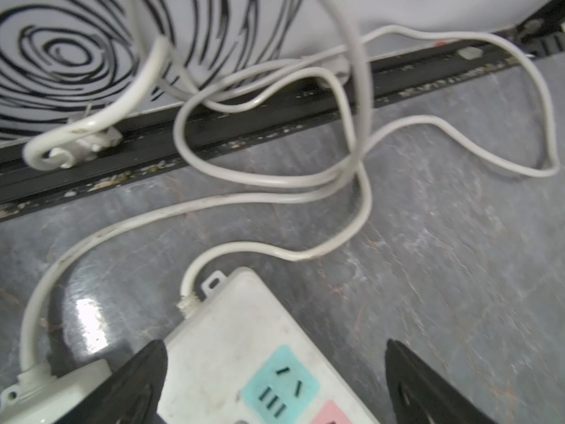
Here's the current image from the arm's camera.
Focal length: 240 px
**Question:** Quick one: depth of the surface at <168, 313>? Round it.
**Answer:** 15 cm

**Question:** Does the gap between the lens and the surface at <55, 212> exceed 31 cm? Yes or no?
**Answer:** no

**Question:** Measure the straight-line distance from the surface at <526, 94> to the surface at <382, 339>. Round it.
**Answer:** 30 cm

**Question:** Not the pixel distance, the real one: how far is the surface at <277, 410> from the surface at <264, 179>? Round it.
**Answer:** 13 cm

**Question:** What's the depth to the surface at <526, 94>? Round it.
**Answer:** 27 cm

